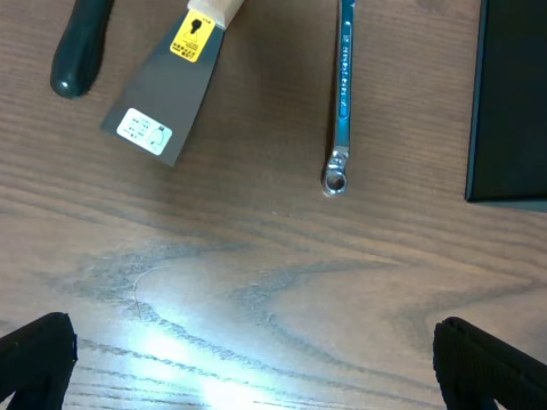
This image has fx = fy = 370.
1. Could you estimate how far the point at 316,263 is from the camera (cm)? A rough figure will do.
24
2. Report the point-to-point distance between the point at 471,260 and the point at 488,212. I need it in cm. A rough figure will do.
4
3. What's the depth of the point at 0,313 in this frame (cm)? A rough figure will do.
21
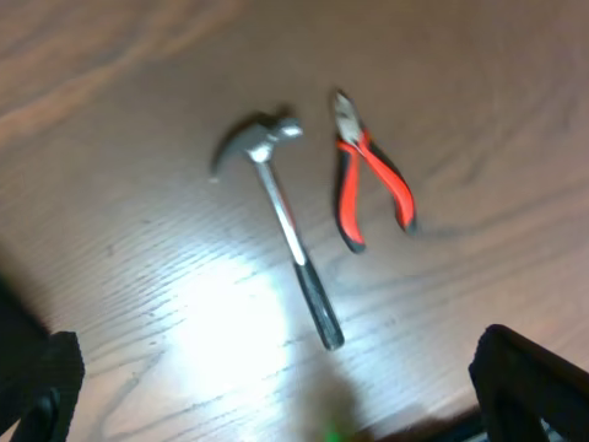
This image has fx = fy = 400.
4. Could you estimate how far the point at 519,321 is from the camera (cm)? A rough figure will do.
35
5. Report the point-to-point distance between the point at 84,194 and the point at 90,241. I need it in cm. A rough figure will do.
3
6. What's the depth of the point at 107,263 in this frame (cm)? A rough figure will do.
27
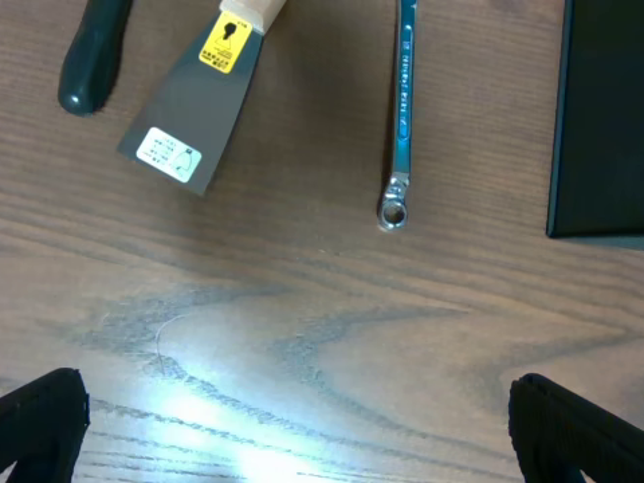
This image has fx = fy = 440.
7. Could you estimate how far the point at 510,287 is from the camera (cm)? A rough figure will do.
26
8. Report the point-to-point distance between the point at 456,306 and the point at 615,121. I need it in cm. A rough figure will do.
12
9. What's the depth of the point at 144,65 in this frame (cm)? A rough figure will do.
23
